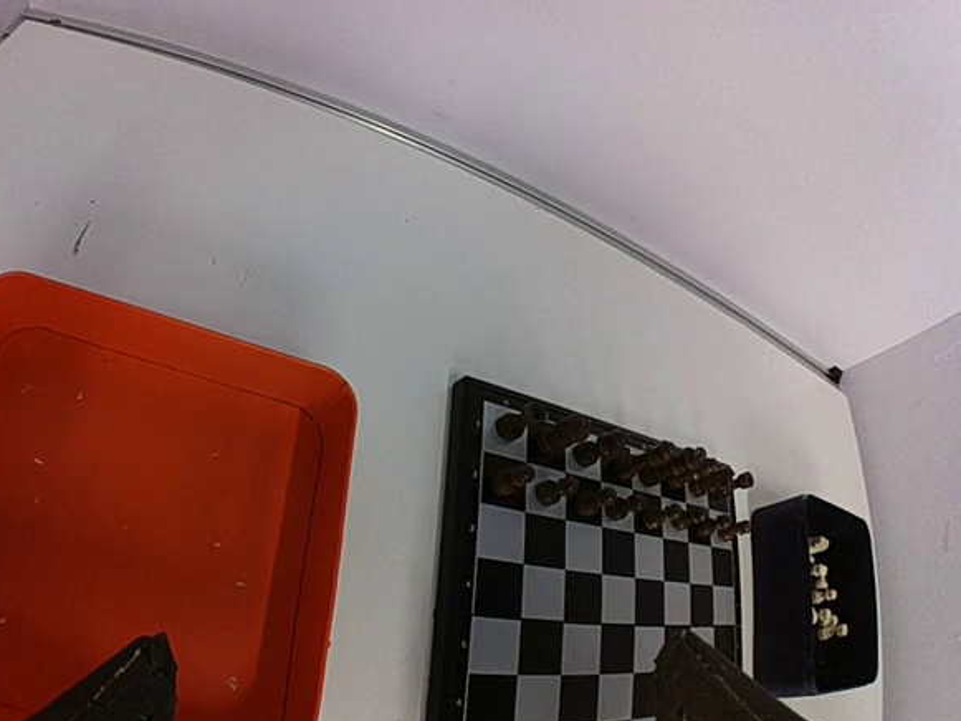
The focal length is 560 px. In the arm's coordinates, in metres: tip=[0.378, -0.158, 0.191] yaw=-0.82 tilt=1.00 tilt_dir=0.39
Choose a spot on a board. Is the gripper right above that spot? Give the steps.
Board: pixel (558, 602)
Spot straight below the gripper: (229, 648)
Gap right in the image ≈ 0.184 m
Gap up in the image ≈ 0.030 m
Image right, in the arm's axes = (cos(yaw), sin(yaw)) = (cos(-0.82), sin(-0.82)) = (0.682, -0.731)
Image up, in the arm's axes = (-sin(yaw), cos(yaw)) = (0.731, 0.682)
Move = gap right * image right + gap up * image up = 0.184 * (0.682, -0.731) + 0.030 * (0.731, 0.682) = (0.147, -0.114) m
Target = tip + move = (0.378, -0.158) + (0.147, -0.114) = (0.525, -0.272) m
Length of the move = sqrt(0.147^2 + (-0.114)^2) = 0.186 m
Lined up (within 0.02 m)? 0.186 >= 0.02, so no
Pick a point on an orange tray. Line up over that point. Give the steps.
Orange tray: pixel (124, 472)
Spot straight below the gripper: (229, 648)
Gap right in the image ≈ -0.060 m
Gap up in the image ≈ 0.078 m
Image right, in the arm's axes = (cos(yaw), sin(yaw)) = (cos(-0.82), sin(-0.82)) = (0.682, -0.731)
Image up, in the arm's axes = (-sin(yaw), cos(yaw)) = (0.731, 0.682)
Move = gap right * image right + gap up * image up = -0.060 * (0.682, -0.731) + 0.078 * (0.731, 0.682) = (0.016, 0.097) m
Target = tip + move = (0.378, -0.158) + (0.016, 0.097) = (0.394, -0.061) m
Length of the move = sqrt(0.016^2 + 0.097^2) = 0.098 m
Lined up to begin with (within 0.02 m)? 0.098 >= 0.02, so no
